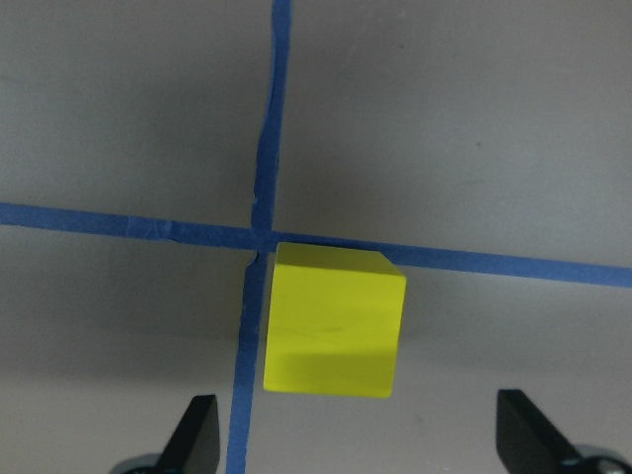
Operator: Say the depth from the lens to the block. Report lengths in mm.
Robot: 173 millimetres
